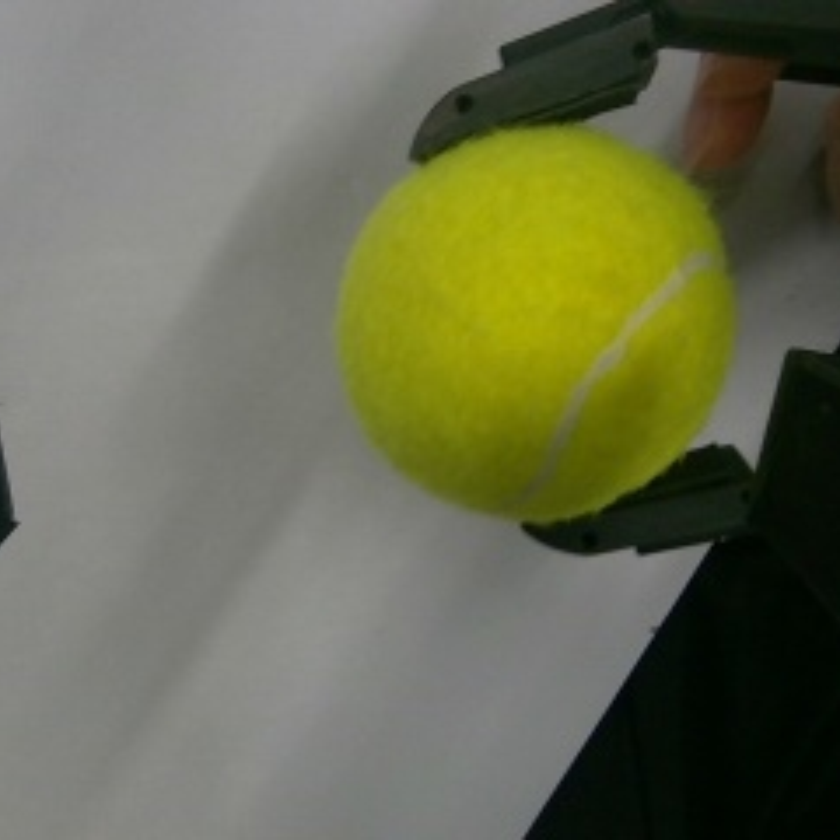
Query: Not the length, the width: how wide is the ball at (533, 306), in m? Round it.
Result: 0.06m
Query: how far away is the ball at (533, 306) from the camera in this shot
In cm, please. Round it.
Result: 10cm
